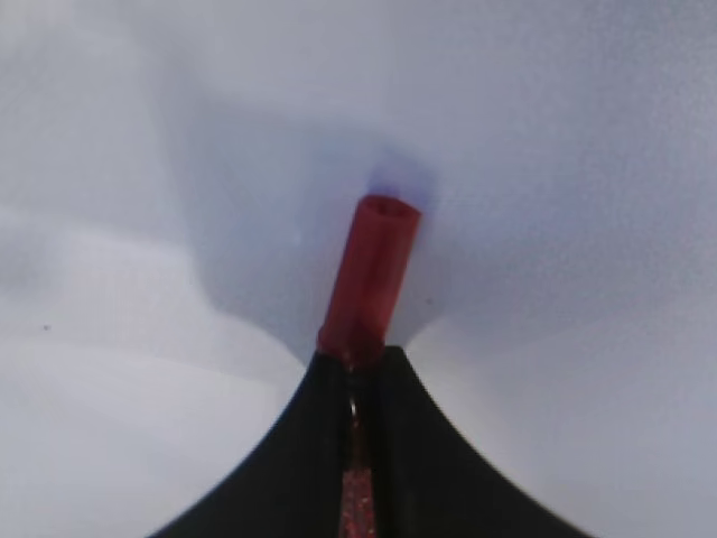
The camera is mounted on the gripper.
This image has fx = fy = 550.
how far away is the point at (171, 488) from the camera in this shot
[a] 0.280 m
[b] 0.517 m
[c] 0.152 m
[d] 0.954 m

c

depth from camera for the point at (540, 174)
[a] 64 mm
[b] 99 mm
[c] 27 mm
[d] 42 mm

b

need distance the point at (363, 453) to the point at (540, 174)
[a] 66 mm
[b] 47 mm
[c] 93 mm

a

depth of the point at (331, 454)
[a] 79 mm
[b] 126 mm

a

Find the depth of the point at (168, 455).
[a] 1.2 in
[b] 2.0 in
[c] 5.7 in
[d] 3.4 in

c

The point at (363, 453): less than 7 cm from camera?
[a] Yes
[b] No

b

